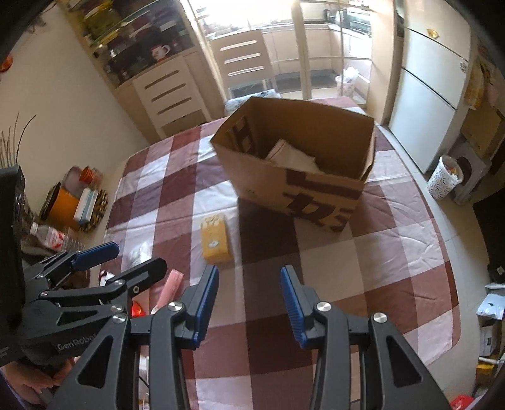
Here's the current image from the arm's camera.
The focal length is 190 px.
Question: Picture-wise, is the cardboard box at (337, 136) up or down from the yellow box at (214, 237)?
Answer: Up.

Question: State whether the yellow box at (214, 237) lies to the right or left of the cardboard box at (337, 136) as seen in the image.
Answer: Left.

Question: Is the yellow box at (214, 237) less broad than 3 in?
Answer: Yes.

